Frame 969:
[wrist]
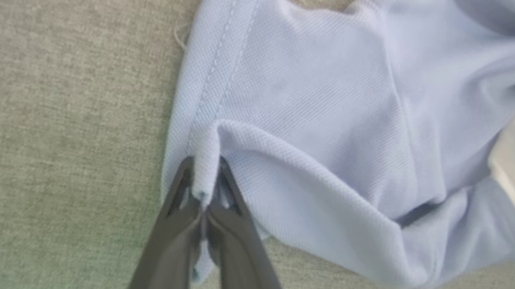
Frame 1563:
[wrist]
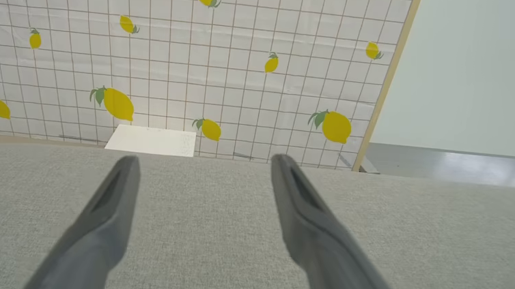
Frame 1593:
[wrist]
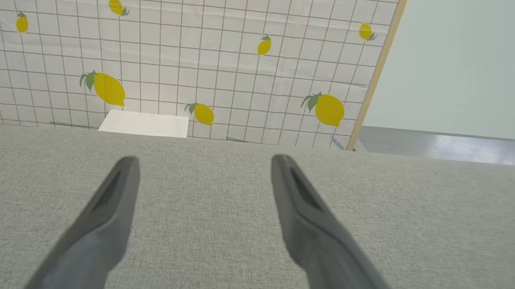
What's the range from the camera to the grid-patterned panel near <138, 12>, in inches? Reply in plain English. Depth: 29.1 inches.
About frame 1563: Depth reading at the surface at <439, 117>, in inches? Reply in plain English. 46.2 inches or so.
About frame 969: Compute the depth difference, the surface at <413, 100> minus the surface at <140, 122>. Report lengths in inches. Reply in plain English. Looks like 1.5 inches.
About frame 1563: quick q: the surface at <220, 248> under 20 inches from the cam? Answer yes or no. Yes.
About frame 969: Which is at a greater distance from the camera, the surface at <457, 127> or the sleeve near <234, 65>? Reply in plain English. The more distant is the surface at <457, 127>.
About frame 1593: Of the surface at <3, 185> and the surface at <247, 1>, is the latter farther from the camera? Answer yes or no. Yes.
